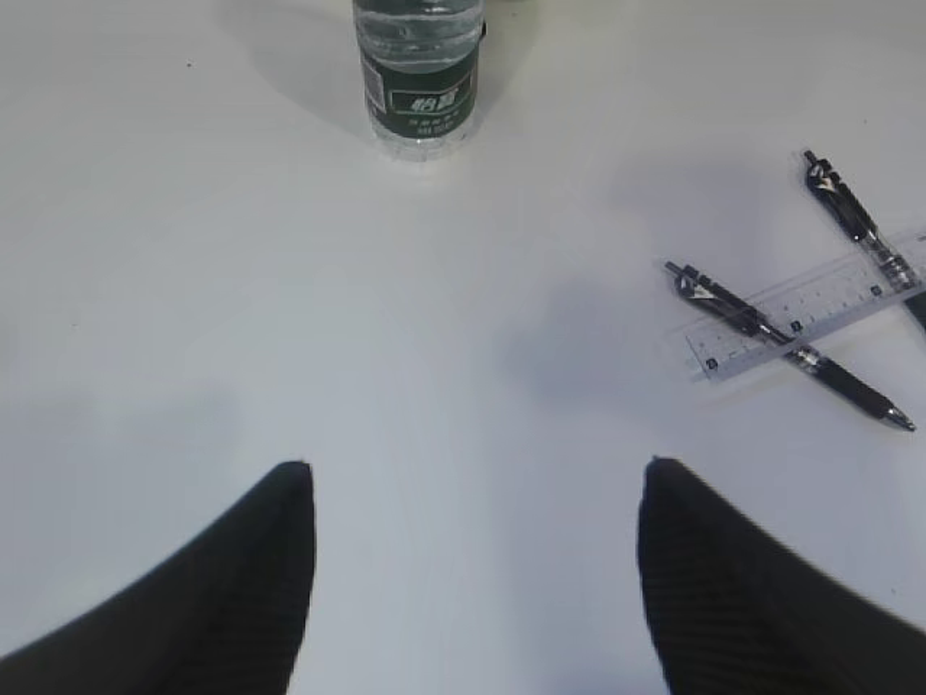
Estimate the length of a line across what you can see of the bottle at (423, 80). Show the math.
True span ≈ 5.4 cm
Edge pixels: (365, 80), (476, 80)
Span in pixels = 476 − 365 = 111 px
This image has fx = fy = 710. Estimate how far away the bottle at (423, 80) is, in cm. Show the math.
Distance from the camera = focal length × true span ÷ span in pixels = 710 × 5.4 ÷ 111 = 34.5 cm
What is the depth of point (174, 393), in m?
0.357
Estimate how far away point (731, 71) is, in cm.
43.1
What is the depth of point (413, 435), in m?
0.356
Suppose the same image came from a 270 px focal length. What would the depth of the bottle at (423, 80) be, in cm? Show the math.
Distance from the camera = focal length × true span ÷ span in pixels = 270 × 5.4 ÷ 111 = 13.1 cm
